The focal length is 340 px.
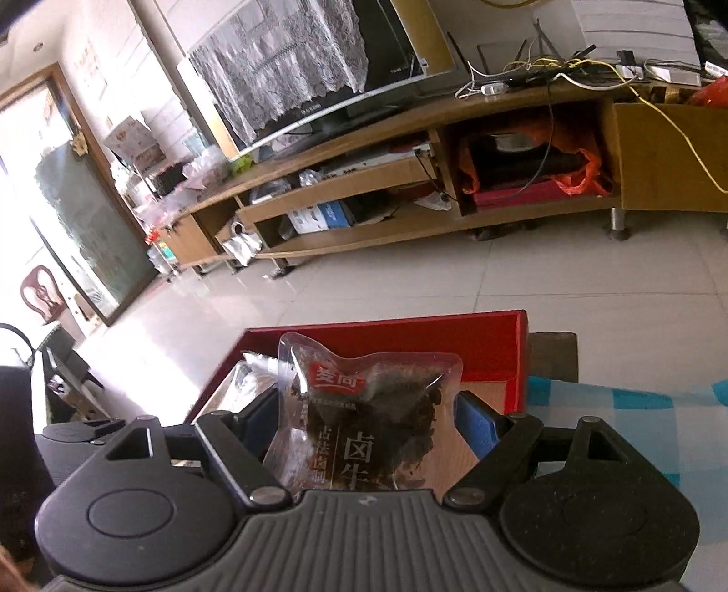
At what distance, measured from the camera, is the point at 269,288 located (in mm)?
1230

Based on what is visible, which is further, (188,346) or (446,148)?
(188,346)

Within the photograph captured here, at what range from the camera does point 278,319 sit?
1041 mm

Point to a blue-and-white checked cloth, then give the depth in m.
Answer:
[614,410], 0.200 m

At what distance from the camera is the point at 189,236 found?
1414 mm

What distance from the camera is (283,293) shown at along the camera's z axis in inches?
45.31

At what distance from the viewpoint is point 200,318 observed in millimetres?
1330

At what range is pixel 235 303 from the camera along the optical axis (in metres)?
1.267

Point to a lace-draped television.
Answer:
[319, 78]

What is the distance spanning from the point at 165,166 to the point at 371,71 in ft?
4.173

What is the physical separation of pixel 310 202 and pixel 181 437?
897 mm

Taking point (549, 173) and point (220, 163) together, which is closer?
point (549, 173)

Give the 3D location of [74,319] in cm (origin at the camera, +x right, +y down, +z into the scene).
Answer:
(-263.4, 2.9, 221.3)

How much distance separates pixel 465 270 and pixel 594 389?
63.3 centimetres

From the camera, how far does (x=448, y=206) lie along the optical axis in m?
0.852

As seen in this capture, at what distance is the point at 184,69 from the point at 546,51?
4.098 feet

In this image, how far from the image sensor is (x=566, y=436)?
0.076 m

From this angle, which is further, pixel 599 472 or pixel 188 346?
pixel 188 346

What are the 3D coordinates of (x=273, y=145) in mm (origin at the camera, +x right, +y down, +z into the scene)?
(-388, -710, 1242)
